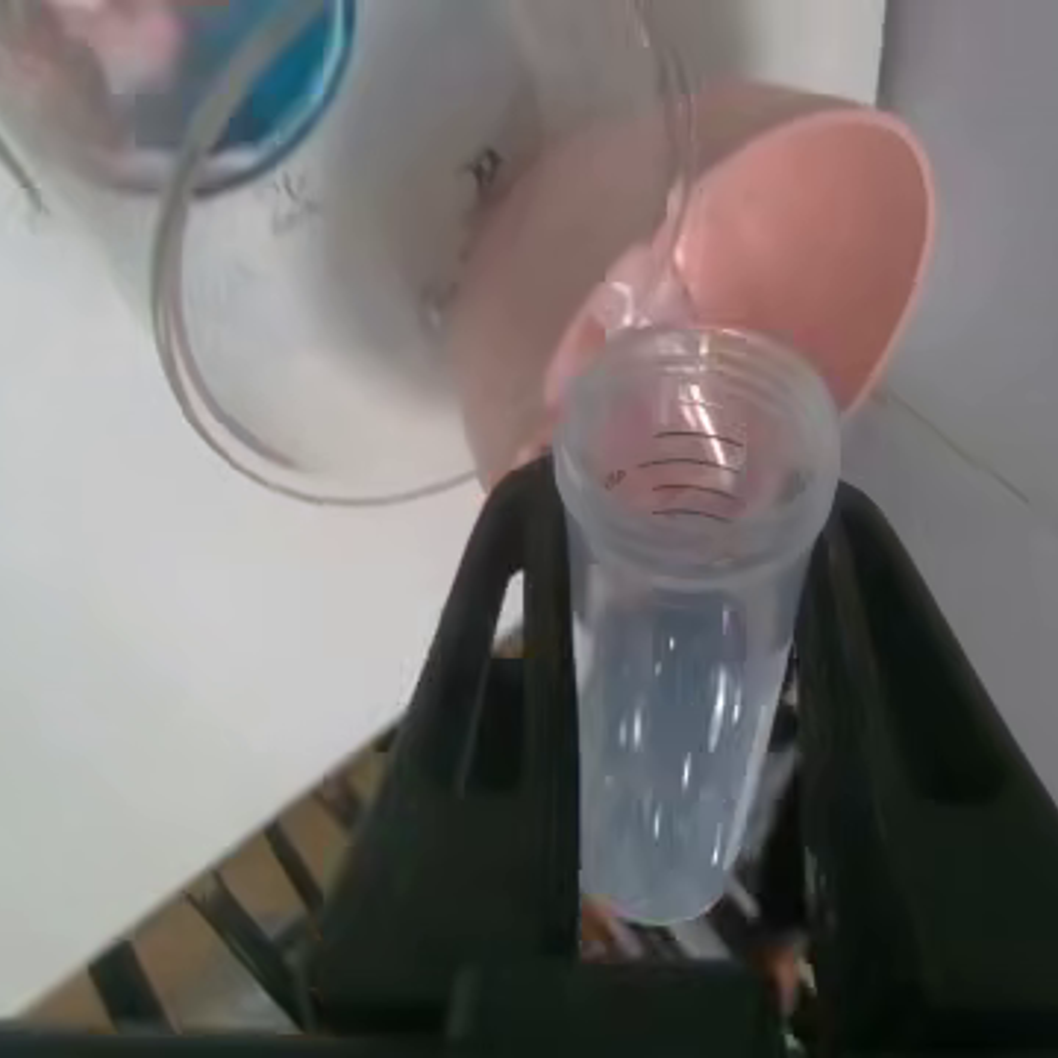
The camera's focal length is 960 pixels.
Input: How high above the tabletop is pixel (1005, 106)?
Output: Its height is 1.9 inches.
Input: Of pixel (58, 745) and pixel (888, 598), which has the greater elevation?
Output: It's pixel (888, 598).
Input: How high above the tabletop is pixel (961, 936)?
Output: Its height is 7.8 inches.
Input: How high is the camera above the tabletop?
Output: The camera is at 7.7 inches.
